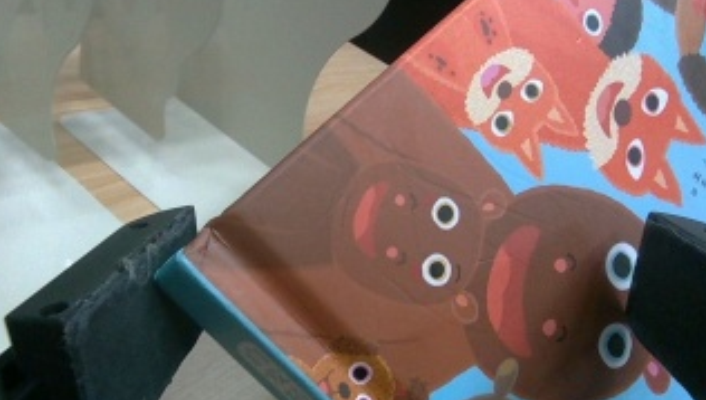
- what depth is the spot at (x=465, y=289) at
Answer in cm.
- 8.8 centimeters.
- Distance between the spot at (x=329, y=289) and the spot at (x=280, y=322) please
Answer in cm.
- 1.0 centimeters.
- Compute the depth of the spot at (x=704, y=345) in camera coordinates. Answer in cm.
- 7.3 centimeters.
